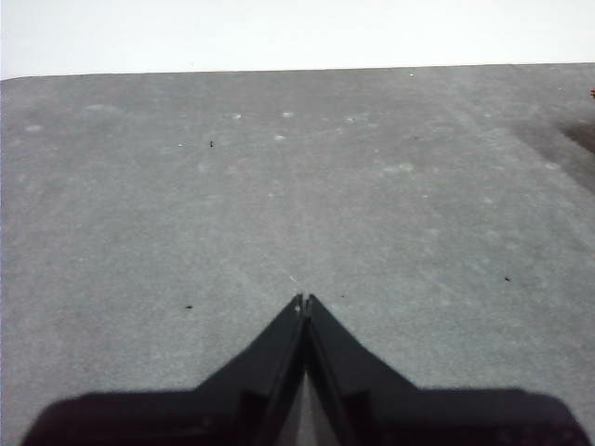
What is the distance between the camera and the point at (142, 59)?
66.6 centimetres
Okay, the point at (424, 361) versus the point at (455, 251): which one's closer to the camera?
the point at (424, 361)
Order the point at (22, 361) and the point at (510, 180) by distance to the camera: which is closest?
the point at (22, 361)
Roughly how far is the point at (424, 361) from the point at (142, 59) in the actual scene?
63.2 centimetres
Please report the distance between the lens and the point at (34, 378).
22.7 centimetres
For the log: distance between the point at (455, 251) and the point at (510, 180)?
13.9 centimetres
